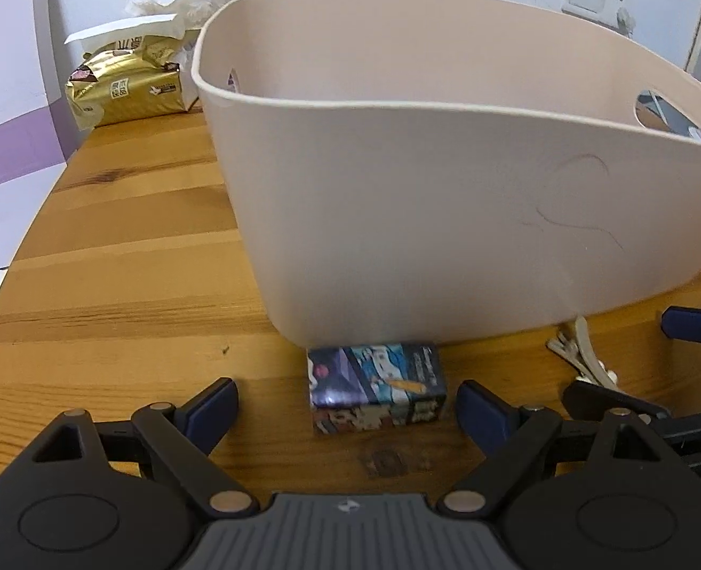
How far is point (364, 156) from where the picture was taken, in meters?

About 0.080 m from the camera.

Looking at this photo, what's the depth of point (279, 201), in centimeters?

9.4 cm or so.

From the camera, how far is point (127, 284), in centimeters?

Estimated at 19.4 cm.

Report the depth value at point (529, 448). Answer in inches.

3.0 in from the camera.

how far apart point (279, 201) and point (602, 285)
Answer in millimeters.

Looks like 135 mm.

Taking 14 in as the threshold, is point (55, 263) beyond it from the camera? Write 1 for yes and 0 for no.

0

